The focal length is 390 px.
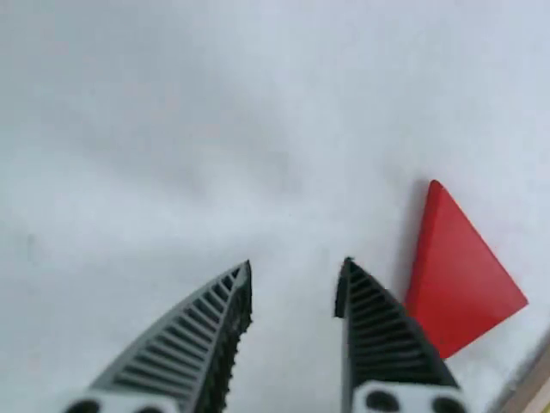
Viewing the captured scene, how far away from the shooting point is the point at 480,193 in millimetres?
143

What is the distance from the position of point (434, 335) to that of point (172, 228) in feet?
0.37

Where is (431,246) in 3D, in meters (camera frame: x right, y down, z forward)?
(0.060, 0.015, 0.148)

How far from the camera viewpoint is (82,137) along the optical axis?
13.5cm

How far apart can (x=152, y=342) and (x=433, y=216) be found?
0.349 ft

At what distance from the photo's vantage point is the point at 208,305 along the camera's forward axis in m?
0.10

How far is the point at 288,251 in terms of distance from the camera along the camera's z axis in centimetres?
15.1

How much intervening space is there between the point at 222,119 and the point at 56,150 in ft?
0.19

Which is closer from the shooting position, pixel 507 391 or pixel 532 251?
pixel 532 251

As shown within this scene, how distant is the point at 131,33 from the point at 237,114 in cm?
4.2

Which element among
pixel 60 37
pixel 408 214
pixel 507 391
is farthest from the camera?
pixel 507 391

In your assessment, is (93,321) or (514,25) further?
(93,321)

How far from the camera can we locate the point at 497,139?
136mm

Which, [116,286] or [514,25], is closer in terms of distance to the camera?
[514,25]

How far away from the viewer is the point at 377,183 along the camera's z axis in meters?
0.14

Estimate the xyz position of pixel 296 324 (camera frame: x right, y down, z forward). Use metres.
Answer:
(0.009, 0.049, 0.162)

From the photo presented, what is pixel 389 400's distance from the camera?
74mm

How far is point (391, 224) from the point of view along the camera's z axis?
0.15 metres

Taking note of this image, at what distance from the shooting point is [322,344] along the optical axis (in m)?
0.17

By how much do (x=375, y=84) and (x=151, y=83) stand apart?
0.07 m

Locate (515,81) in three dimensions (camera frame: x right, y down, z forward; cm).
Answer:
(8.0, -4.2, 13.0)

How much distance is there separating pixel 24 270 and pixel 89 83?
7.8 centimetres

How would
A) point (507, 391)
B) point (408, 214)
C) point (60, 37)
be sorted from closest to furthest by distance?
point (60, 37)
point (408, 214)
point (507, 391)
